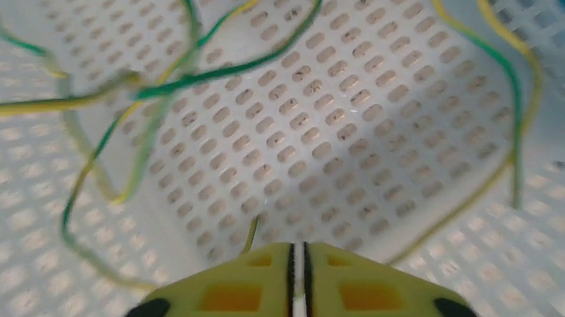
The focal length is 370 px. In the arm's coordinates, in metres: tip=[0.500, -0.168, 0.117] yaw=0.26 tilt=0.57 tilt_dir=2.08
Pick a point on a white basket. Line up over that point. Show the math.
White basket: at (343, 140)
Where the gripper would land: (327, 209)
Error right in the picture ≈ 0.008 m
Error up in the picture ≈ 0.034 m
Picture right, in the arm's axes = (cos(yaw), sin(yaw)) = (cos(0.26), sin(0.26)) = (0.966, 0.257)
Picture up, in the arm's axes = (-sin(yaw), cos(yaw)) = (-0.257, 0.966)
Move = error right × picture right + error up × picture up = 0.008 × (0.966, 0.257) + 0.034 × (-0.257, 0.966) = (-0.001, 0.035) m
New position = tip + move = (0.500, -0.168) + (-0.001, 0.035) = (0.499, -0.133) m
Distance to move = √((-0.001)² + 0.035²) = 0.035 m
Lined up to begin with (within 0.02 m)? 0.035 ≥ 0.02, so no
